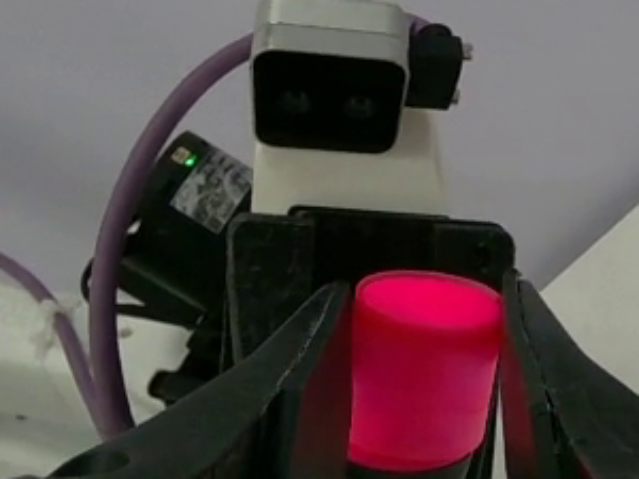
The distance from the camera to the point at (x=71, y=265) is 71.4cm.
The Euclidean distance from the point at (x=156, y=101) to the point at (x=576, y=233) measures 38.0cm.
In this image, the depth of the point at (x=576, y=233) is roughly 74.8cm.
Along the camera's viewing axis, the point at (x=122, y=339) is 38.3cm out.
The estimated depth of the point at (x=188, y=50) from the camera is 66.1cm.
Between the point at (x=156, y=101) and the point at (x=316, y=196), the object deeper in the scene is the point at (x=156, y=101).
